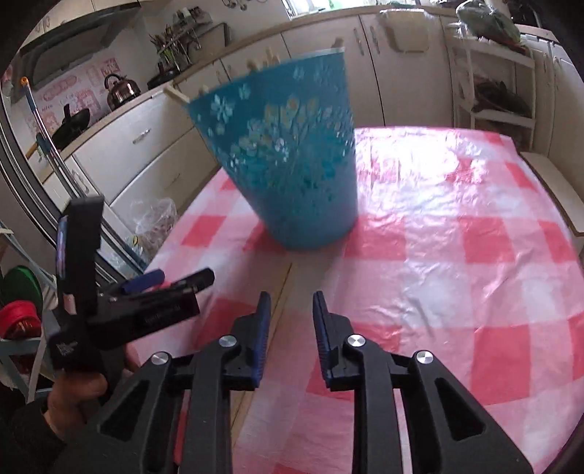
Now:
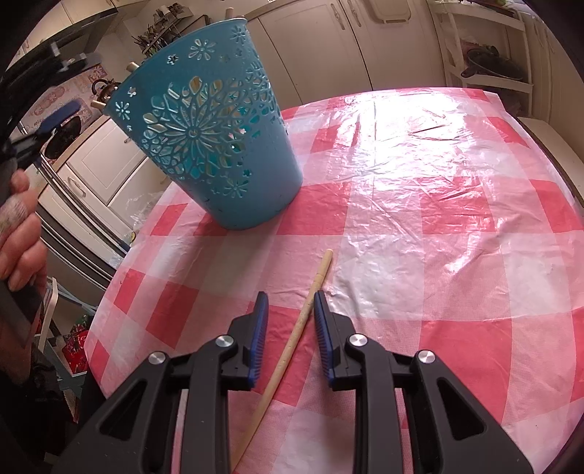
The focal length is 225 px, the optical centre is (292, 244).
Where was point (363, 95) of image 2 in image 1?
[397, 130]
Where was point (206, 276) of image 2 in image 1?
[270, 293]
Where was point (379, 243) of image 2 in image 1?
[435, 269]
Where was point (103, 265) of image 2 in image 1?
[105, 266]
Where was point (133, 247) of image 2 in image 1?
[159, 254]
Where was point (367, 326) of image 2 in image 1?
[436, 334]
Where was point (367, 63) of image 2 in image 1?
[382, 91]
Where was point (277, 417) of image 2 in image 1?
hidden
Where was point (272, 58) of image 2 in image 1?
hidden
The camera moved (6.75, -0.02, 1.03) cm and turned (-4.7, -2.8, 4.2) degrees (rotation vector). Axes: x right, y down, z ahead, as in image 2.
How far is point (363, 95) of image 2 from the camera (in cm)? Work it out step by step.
In image 1: (397, 130)
Lens distortion: too large to triangulate
Depth by eye ≈ 28.0 cm
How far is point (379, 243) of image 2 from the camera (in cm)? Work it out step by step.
In image 1: (435, 269)
Lens distortion: too large to triangulate
Depth by eye ≈ 13.8 cm
